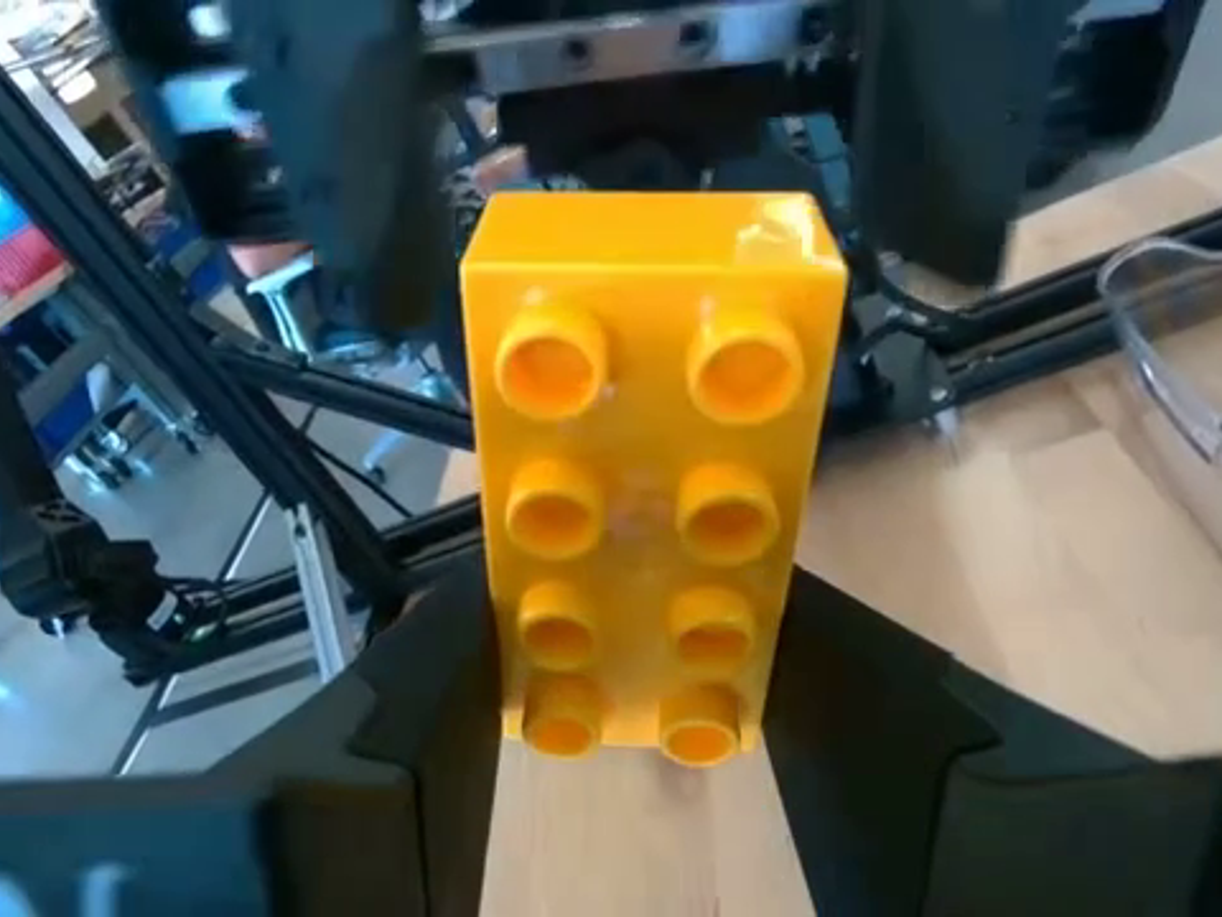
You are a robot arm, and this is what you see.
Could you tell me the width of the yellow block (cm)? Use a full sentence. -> The span of the yellow block from edge to edge is 3.1 cm.
